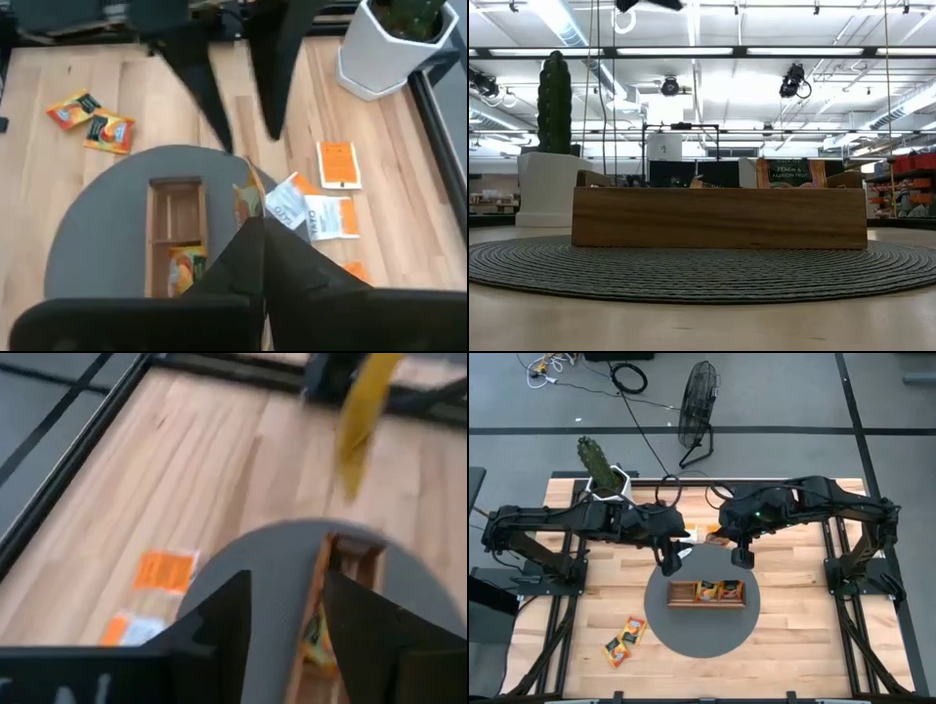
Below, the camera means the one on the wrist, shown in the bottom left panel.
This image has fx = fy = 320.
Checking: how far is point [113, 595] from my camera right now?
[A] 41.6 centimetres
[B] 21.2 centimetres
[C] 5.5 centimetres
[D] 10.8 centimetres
[A]
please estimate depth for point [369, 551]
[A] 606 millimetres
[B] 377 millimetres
[B]
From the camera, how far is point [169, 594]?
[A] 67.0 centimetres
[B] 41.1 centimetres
[B]
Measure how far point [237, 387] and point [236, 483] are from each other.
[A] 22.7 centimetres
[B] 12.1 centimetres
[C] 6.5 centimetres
[A]
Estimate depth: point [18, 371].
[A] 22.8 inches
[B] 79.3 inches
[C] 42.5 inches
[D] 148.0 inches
[B]
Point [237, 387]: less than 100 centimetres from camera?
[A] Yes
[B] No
[A]
